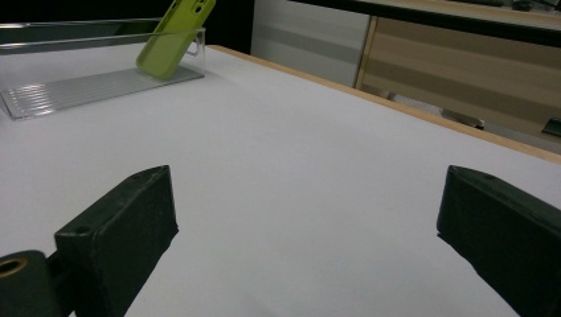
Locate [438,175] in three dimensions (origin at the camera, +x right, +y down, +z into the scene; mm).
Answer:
(160, 17, 289)

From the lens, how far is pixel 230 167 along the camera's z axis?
0.873 feet

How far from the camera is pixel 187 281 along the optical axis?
167 millimetres

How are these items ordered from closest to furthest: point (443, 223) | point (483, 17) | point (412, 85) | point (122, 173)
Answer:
point (443, 223) < point (122, 173) < point (483, 17) < point (412, 85)

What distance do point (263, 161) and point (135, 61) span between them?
23.2 cm

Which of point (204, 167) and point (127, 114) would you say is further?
point (127, 114)

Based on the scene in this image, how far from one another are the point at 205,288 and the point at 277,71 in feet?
1.41

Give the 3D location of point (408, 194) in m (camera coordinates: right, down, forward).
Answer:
(0.115, 0.033, 0.257)

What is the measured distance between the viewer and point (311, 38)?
1578mm

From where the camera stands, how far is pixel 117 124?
309 millimetres

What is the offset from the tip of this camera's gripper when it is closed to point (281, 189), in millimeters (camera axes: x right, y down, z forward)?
(-8, 20, 133)

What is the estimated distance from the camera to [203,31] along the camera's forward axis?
42.0 centimetres

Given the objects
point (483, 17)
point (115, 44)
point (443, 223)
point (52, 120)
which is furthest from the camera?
point (483, 17)

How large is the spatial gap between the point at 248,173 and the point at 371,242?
0.12m

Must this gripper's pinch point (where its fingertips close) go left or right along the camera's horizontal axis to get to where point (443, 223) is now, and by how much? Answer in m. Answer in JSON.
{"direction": "right", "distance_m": 0.043}

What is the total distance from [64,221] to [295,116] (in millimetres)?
261

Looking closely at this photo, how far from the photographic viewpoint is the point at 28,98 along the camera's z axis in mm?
303

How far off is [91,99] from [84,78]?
1.02 inches

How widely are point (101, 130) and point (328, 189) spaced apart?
9.44 inches

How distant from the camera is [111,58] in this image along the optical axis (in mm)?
345

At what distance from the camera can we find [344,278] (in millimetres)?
179

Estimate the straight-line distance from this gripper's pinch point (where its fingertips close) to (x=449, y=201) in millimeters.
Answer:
50

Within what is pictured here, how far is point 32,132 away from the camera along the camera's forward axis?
0.28 meters

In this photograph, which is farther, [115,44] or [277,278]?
[115,44]

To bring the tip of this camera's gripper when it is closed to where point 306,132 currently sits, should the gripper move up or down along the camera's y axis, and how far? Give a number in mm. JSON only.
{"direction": "up", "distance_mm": 36}

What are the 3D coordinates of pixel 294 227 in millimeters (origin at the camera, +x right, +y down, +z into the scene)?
(11, 51, 210)

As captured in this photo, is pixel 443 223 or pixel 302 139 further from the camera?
pixel 302 139
